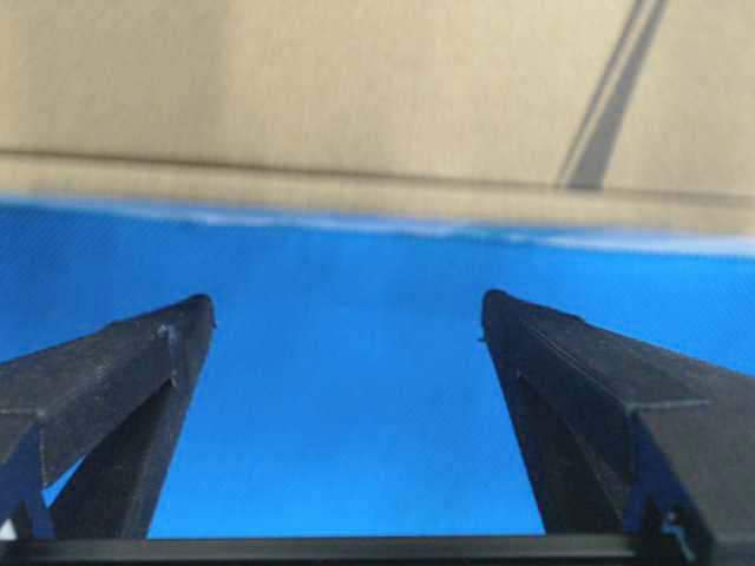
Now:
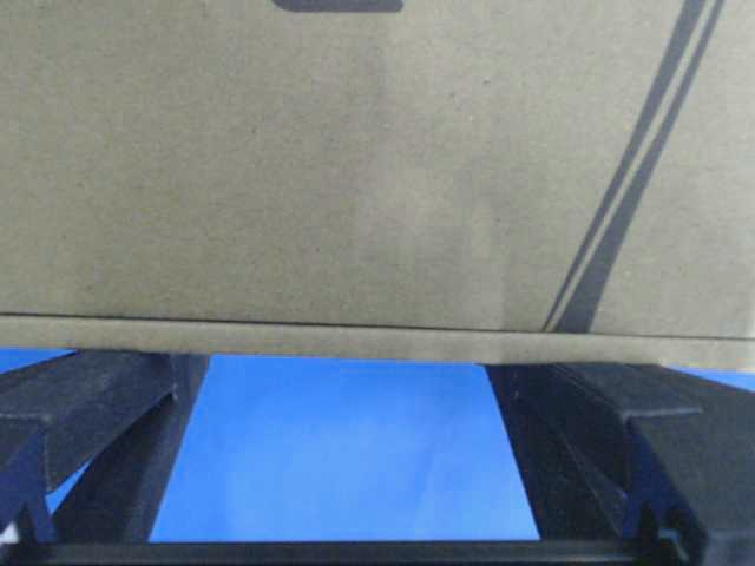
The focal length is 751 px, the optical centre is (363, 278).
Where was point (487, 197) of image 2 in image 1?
out of view
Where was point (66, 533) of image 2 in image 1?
on the gripper
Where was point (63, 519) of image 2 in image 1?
on the gripper
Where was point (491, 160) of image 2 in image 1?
out of view
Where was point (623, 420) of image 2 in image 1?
on the gripper
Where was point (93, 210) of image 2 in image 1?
out of view
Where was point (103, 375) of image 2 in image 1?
on the gripper
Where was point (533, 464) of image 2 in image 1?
on the gripper
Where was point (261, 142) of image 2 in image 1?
out of view
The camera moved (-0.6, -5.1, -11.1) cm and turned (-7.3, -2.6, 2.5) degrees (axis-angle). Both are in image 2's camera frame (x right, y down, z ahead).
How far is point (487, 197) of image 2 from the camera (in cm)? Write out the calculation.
Same point in image 1: out of view, so can't triangulate
Estimated depth: about 10.8 cm
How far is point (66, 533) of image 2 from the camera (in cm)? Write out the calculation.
Same point in image 1: it moves with the camera, so can't triangulate
Estimated depth: about 11.2 cm
